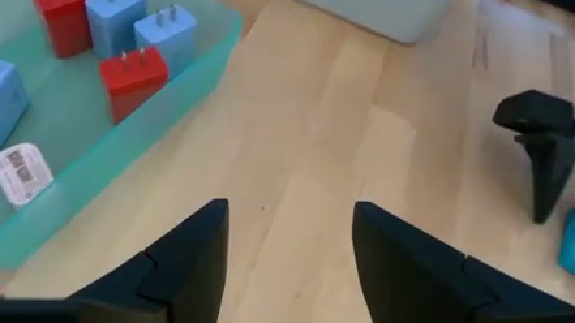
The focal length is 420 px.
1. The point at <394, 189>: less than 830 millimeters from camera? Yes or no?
Yes.
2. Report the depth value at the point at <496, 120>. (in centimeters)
Approximately 40.4 centimeters.
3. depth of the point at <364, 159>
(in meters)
Approximately 0.379 meters.
